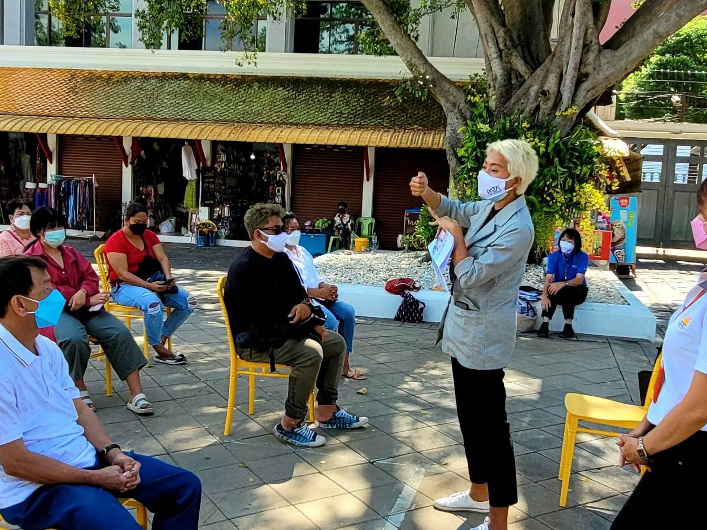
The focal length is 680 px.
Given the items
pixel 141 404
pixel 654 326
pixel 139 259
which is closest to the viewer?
pixel 141 404

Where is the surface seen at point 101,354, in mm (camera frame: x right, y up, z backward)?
(-1829, -651, -4836)

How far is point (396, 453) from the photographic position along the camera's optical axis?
13.4 feet

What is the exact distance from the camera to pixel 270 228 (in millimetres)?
4182

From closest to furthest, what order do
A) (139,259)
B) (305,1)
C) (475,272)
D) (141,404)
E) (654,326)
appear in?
1. (475,272)
2. (141,404)
3. (139,259)
4. (654,326)
5. (305,1)

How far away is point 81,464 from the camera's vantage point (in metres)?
2.43

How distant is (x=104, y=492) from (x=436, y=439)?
2459 millimetres

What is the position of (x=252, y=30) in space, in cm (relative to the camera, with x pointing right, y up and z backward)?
(-242, 559, -1602)

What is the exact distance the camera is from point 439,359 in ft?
20.7

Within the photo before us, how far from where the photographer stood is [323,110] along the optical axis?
555 inches

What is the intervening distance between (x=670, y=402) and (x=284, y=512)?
6.37ft

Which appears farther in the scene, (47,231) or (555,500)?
(47,231)

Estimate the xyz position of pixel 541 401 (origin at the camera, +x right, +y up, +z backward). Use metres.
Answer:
(1.43, -1.04, -5.21)

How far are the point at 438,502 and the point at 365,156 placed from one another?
1153 centimetres

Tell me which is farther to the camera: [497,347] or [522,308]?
[522,308]

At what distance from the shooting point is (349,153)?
593 inches

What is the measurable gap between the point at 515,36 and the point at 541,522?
302 inches

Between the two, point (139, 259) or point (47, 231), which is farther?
point (139, 259)

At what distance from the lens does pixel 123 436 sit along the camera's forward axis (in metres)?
4.10

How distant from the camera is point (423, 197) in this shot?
125 inches

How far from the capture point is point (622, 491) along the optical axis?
3.77 m

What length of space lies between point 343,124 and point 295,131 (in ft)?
3.33

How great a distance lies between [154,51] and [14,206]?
4.76 meters
